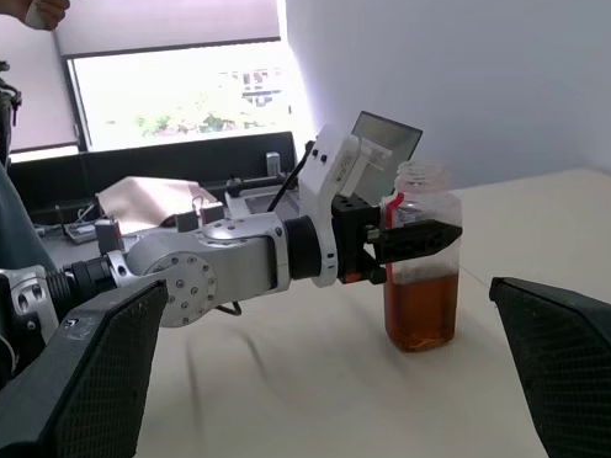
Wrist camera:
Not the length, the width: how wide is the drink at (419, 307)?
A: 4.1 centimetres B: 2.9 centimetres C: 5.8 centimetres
C: 5.8 centimetres

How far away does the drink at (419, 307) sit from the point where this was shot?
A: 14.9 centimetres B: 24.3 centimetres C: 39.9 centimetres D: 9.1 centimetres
C: 39.9 centimetres

